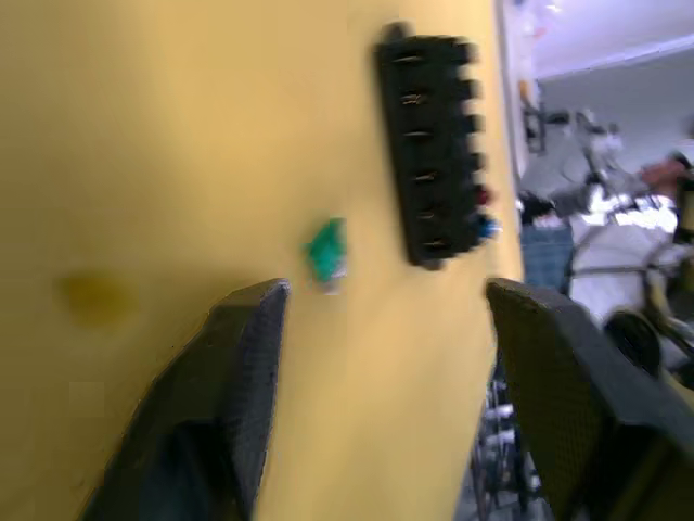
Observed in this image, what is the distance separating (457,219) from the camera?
0.627ft

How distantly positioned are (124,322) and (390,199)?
13.5 centimetres

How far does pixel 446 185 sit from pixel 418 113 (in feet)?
0.108

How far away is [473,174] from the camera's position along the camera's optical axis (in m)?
0.191

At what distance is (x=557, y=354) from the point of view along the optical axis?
0.068 m

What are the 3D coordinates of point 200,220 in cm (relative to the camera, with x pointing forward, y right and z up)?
(8.7, -3.0, 0.7)

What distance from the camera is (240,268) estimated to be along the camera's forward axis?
0.095m

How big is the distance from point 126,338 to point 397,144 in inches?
5.53

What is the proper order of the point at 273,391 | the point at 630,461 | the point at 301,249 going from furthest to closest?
the point at 301,249 > the point at 273,391 > the point at 630,461

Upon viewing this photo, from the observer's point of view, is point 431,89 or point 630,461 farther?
point 431,89

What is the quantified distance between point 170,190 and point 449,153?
0.134 metres

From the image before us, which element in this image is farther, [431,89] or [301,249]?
[431,89]

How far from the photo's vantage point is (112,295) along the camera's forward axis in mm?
70

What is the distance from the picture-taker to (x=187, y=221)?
0.275 ft

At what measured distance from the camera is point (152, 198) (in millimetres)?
77

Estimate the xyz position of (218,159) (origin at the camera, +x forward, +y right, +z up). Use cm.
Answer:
(9.3, -2.8, 2.1)

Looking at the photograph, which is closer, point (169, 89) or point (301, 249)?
point (169, 89)

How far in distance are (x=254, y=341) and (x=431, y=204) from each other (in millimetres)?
136

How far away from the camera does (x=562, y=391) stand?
2.60 inches

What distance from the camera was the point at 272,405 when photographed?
3.08 inches

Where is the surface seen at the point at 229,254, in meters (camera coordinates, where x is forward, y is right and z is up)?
(0.093, -0.025, 0.000)

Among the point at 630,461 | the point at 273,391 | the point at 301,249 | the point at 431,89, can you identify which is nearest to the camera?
the point at 630,461

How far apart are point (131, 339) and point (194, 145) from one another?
0.040m
